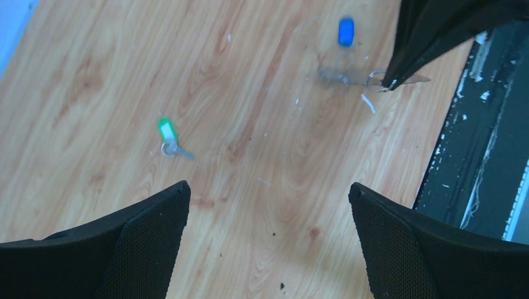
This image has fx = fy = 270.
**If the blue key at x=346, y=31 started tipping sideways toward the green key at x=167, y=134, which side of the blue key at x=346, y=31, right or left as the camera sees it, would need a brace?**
Left.

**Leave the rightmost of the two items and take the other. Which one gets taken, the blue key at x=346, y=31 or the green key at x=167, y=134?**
The green key.

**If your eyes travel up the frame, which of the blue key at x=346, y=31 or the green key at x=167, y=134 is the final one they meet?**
The blue key.

